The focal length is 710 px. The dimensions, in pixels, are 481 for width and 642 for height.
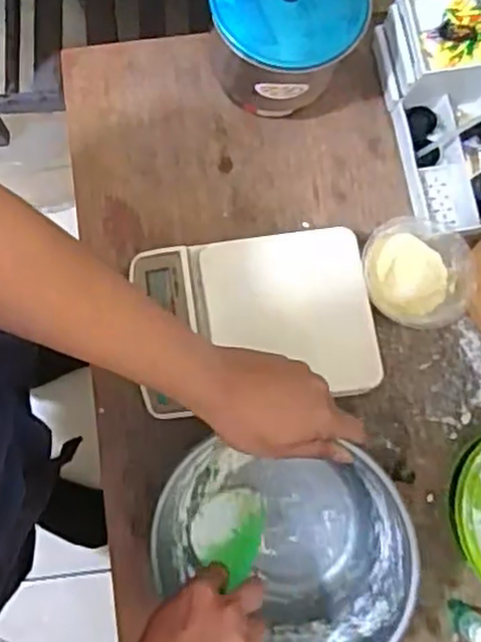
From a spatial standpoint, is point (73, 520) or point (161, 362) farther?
point (73, 520)

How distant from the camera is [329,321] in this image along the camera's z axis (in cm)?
67.9

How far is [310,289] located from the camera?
2.228 feet

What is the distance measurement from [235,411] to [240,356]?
54 millimetres

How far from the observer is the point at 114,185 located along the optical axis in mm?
696

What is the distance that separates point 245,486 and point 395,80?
0.41m

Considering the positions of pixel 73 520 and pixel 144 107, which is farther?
pixel 73 520

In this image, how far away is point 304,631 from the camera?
2.114 feet

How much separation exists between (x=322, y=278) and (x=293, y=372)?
142 millimetres

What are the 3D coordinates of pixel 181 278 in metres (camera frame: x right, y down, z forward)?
(-0.058, -0.042, 0.677)

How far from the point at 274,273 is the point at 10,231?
13.29 inches

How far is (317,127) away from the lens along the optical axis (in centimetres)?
72.7

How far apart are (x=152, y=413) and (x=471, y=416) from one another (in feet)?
0.98

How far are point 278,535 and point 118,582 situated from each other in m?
0.15

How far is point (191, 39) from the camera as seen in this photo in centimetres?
72.3

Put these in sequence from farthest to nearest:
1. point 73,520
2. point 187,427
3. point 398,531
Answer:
1. point 73,520
2. point 187,427
3. point 398,531

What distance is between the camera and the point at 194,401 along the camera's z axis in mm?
517

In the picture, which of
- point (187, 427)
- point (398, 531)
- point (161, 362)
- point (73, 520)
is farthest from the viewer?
point (73, 520)

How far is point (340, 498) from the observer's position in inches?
26.65

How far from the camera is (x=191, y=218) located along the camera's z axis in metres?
0.71

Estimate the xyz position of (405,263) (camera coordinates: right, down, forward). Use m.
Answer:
(0.154, -0.059, 0.700)

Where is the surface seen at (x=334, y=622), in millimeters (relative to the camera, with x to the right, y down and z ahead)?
(72, 242, 644)
